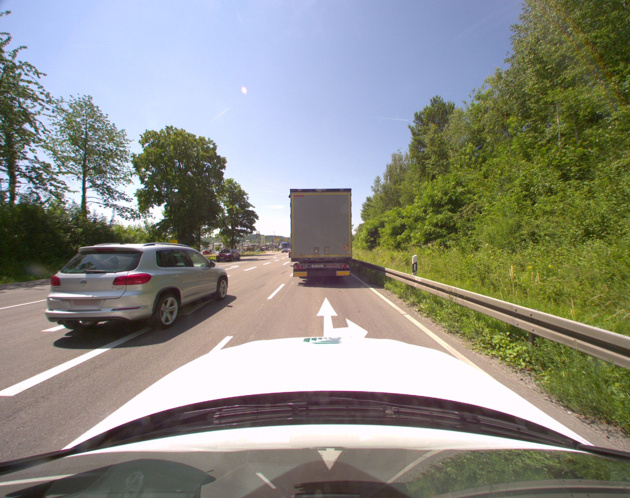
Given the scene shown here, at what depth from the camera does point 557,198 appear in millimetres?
7733

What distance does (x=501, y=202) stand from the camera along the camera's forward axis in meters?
10.1

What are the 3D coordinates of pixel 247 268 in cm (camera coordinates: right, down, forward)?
(-536, 157, 1765)

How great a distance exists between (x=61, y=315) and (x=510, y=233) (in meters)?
13.1

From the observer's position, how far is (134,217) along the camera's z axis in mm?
24746

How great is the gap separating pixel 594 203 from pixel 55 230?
31.8 metres

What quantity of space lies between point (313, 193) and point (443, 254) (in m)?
7.20

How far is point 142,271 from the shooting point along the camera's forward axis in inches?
164

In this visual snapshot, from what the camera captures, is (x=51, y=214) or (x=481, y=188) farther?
(x=51, y=214)

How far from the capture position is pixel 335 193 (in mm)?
9792

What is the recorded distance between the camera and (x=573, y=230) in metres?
7.11

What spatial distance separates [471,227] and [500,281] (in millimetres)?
6659

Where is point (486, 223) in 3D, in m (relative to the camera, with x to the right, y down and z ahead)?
(7.74, -1.11, 10.90)

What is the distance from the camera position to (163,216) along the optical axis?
33585mm

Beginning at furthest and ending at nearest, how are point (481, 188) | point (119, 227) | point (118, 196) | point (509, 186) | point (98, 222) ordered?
point (119, 227) > point (118, 196) > point (98, 222) > point (481, 188) > point (509, 186)

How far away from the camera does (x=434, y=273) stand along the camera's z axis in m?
10.9

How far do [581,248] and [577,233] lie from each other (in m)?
0.65

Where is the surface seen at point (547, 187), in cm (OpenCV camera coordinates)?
(934, -241, 964)

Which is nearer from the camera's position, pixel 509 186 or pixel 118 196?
pixel 509 186

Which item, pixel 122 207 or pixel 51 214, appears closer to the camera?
pixel 51 214

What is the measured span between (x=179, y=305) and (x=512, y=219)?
11.9 metres

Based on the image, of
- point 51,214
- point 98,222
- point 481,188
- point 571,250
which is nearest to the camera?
point 571,250

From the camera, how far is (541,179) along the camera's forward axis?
9.77 meters
